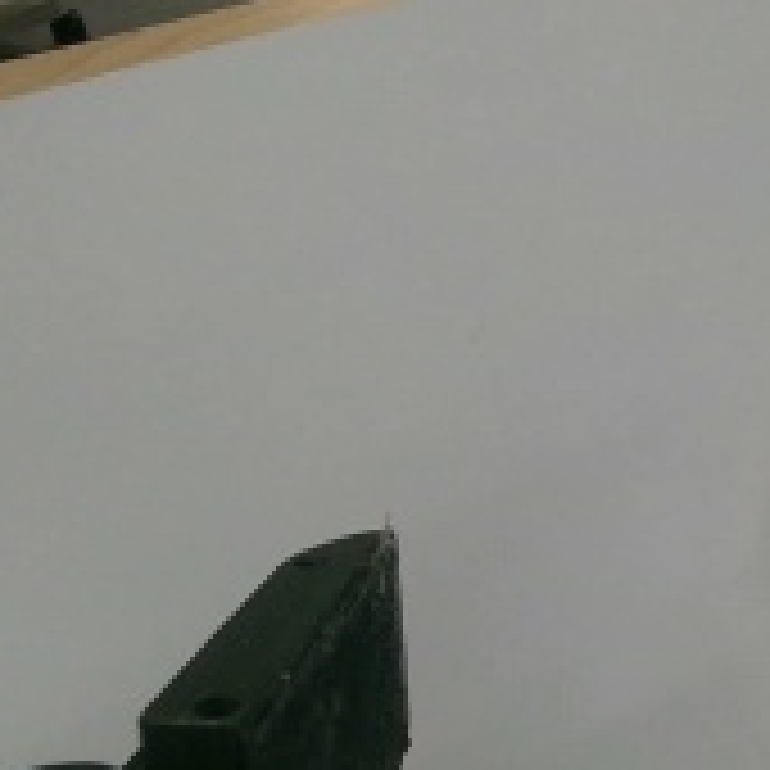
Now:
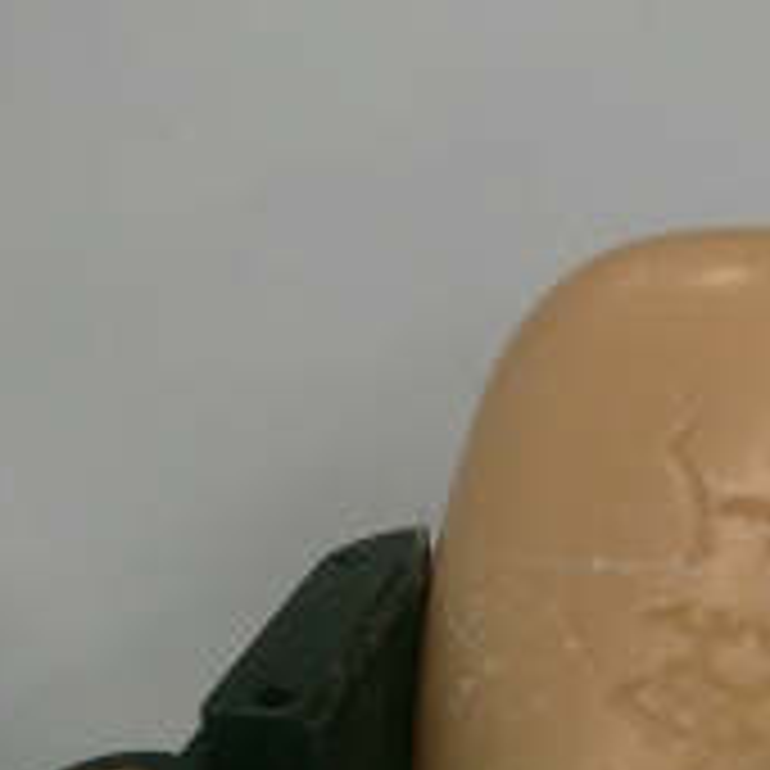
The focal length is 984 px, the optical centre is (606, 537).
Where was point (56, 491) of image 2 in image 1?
[6, 553]
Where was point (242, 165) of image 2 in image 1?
[225, 268]
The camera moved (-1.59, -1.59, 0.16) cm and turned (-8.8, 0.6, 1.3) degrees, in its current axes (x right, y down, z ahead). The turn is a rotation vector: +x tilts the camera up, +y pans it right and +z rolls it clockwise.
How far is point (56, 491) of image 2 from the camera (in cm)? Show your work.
Same point in image 1: (6, 553)
Lens distortion: small
Without the rotation = (6, 553) rotated by (8.8, -0.6, -1.3) degrees = (-15, 415)
Disparity in y = 415 − 491 = -76 px
Pixels from centre = 415 − 537 = -122 px
Depth = (focal length × move down − pixels from centre × move ahead) / disparity = (984 × (-1.59) − (-122) × 0.16) / (-76) = (-1564.56 − (-19.52)) / (-76) = -1545.04 / (-76) = 20.3 cm
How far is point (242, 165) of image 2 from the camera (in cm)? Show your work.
Same point in image 1: (225, 268)
Lens distortion: small
Without the rotation = (225, 268) rotated by (8.8, -0.6, -1.3) degrees = (183, 105)
Disparity in y = 105 − 165 = -60 px
Pixels from centre = 105 − 537 = -432 px
Depth = (focal length × move down − pixels from centre × move ahead) / disparity = (984 × (-1.59) − (-432) × 0.16) / (-60) = (-1564.56 − (-69.12)) / (-60) = -1495.44 / (-60) = 24.9 cm
